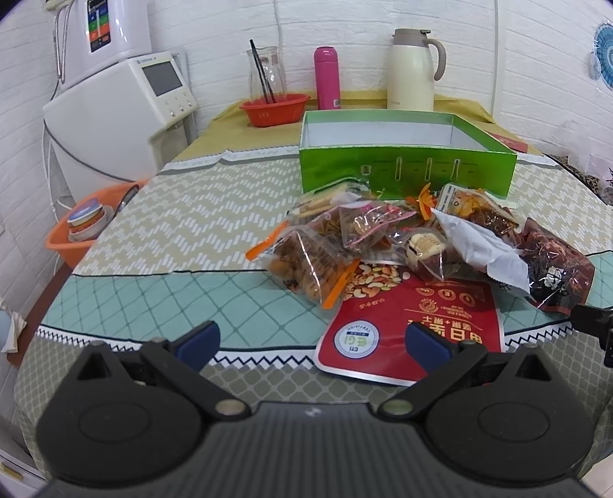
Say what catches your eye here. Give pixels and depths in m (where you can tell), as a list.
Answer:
- water dispenser [115, 111]
- red nut bag [393, 319]: 0.189 m
- red bowl [274, 109]: 0.620 m

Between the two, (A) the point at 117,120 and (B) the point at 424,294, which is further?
(A) the point at 117,120

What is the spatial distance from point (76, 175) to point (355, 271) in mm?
919

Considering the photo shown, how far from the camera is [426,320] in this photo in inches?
7.29

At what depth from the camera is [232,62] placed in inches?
26.83

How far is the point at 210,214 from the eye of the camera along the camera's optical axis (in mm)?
341

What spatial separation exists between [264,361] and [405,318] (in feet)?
0.333

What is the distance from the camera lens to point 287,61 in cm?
68.8

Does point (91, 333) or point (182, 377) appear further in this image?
point (91, 333)

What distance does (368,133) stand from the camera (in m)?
0.478

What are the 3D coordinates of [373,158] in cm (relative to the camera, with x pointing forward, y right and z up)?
(30.1, 6.4, 10.7)

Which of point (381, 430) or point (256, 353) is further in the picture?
point (256, 353)

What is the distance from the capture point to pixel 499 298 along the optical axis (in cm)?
20.7

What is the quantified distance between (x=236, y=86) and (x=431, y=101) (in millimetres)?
569

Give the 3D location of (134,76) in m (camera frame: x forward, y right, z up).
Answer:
(0.482, -0.437, 0.430)

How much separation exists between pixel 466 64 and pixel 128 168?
104.6 cm

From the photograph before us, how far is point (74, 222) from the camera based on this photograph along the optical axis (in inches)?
20.63

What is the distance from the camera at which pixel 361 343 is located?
0.180 metres
